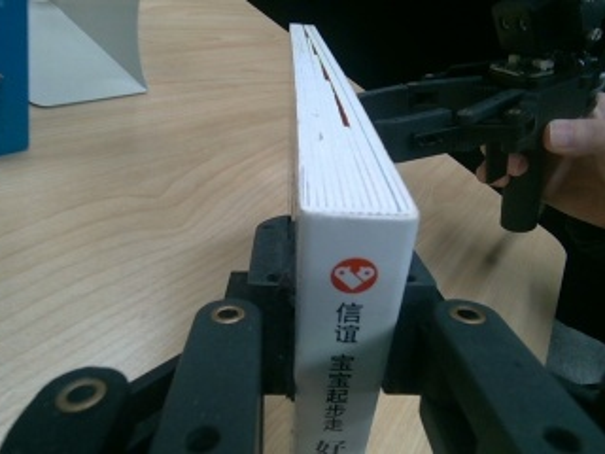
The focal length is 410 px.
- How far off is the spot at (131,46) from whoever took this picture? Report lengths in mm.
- Close to 302 mm.
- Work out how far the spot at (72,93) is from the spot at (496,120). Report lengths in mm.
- My estimate is 263 mm.
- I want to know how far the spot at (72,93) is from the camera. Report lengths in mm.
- It's 268 mm away.
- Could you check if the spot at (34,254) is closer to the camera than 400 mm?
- Yes.
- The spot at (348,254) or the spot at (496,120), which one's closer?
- The spot at (348,254) is closer to the camera.
